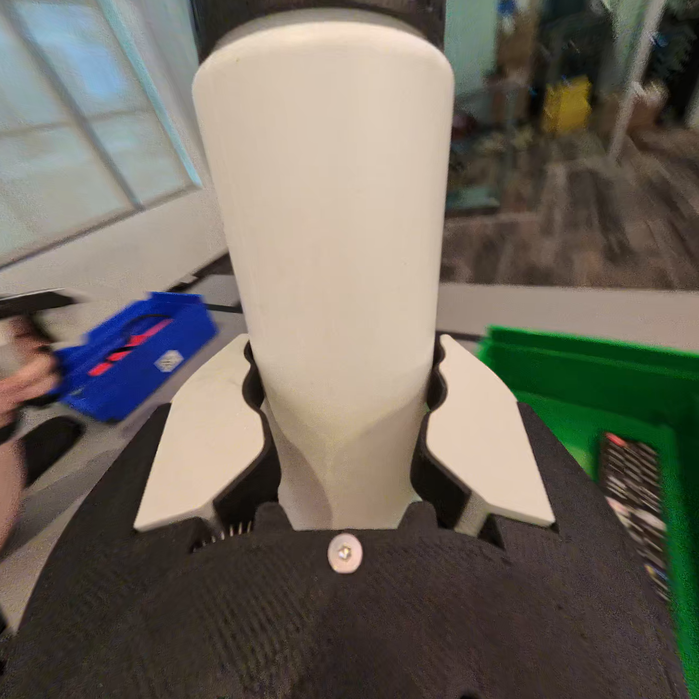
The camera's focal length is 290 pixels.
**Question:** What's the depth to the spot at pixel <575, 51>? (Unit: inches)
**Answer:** 152.1 in.

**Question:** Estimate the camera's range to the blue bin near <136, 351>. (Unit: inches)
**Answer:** 21.5 in.

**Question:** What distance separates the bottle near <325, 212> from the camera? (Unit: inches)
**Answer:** 2.6 in.

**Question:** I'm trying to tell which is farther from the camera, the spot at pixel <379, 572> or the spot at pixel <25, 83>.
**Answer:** The spot at pixel <25, 83>.

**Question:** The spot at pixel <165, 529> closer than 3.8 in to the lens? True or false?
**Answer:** True.

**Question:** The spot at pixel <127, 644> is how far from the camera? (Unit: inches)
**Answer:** 1.6 in.

